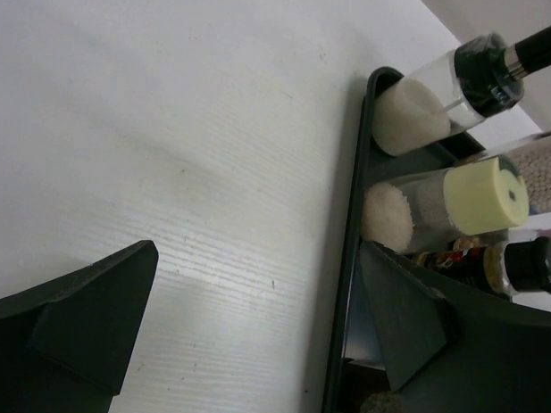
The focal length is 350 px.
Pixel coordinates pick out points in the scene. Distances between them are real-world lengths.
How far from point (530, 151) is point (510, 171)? It's about 7.3 centimeters.
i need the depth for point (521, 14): Depth: 48.5 centimeters.
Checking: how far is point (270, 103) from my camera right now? Looks like 26.6 centimeters.
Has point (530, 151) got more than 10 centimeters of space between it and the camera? Yes.
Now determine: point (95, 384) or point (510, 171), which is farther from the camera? My answer is point (510, 171).
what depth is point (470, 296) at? 8.4 centimeters, roughly.
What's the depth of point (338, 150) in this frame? It's roughly 29.9 centimeters from the lens.
